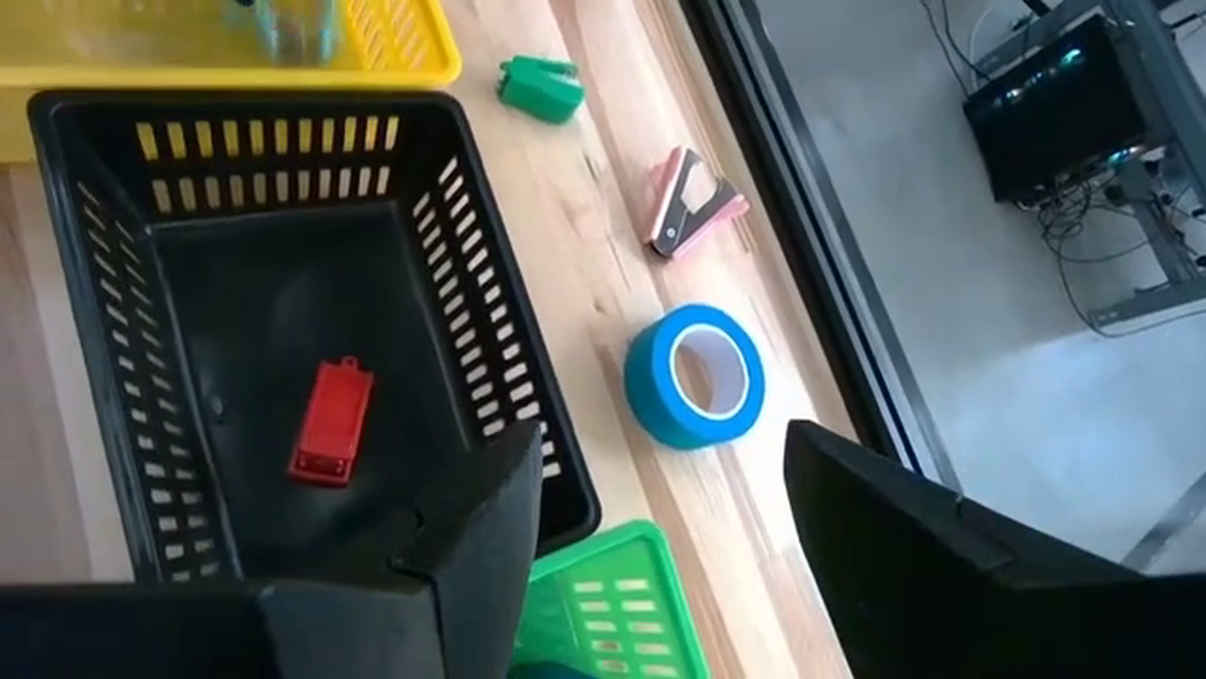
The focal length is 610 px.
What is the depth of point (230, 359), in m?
0.197
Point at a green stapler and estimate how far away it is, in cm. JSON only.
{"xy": [541, 85], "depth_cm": 27.9}
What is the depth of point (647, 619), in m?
0.196
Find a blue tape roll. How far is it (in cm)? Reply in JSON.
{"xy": [698, 374], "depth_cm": 29.2}
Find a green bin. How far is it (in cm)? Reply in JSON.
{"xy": [603, 595], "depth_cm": 21.1}
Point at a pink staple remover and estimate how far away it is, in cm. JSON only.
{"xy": [688, 200], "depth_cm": 30.3}
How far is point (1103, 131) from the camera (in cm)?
205.2
